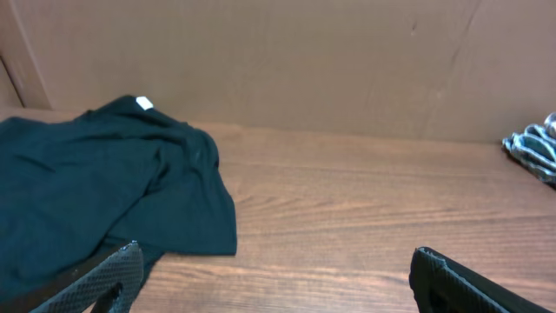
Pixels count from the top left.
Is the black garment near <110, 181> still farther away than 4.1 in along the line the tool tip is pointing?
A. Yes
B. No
A.
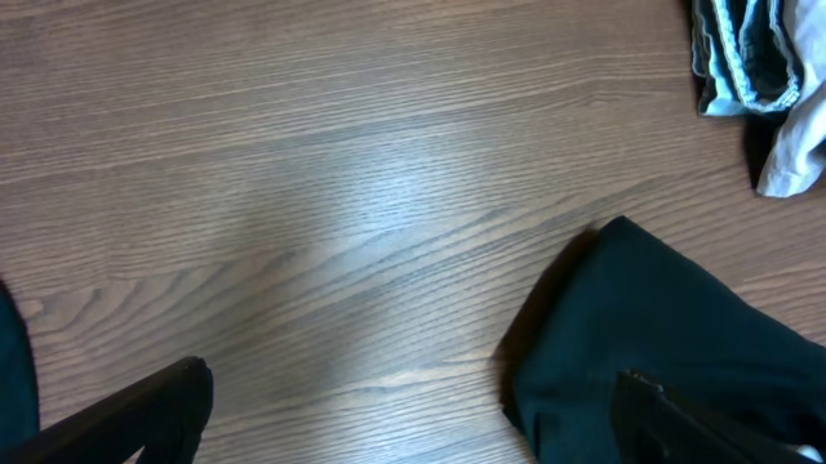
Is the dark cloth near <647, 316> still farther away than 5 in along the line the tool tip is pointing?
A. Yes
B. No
A.
